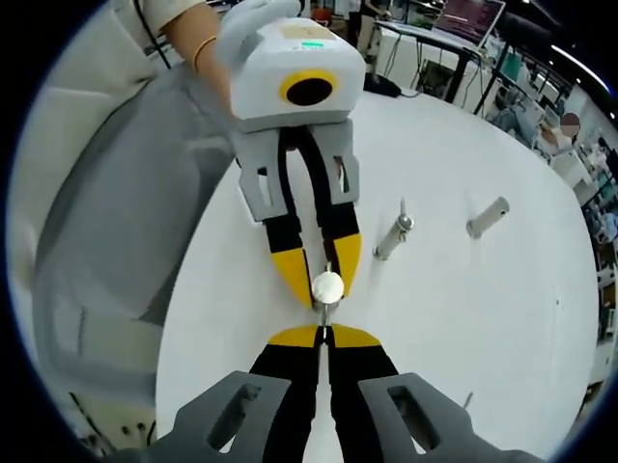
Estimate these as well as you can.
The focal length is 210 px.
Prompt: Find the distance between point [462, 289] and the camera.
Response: That's 0.177 meters.

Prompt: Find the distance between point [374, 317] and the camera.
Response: That's 0.168 meters.

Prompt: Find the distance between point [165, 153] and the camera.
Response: That's 0.186 meters.

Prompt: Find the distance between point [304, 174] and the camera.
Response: That's 0.236 meters.

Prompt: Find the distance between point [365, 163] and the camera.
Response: That's 0.247 meters.

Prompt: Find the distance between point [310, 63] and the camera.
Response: That's 0.061 meters.

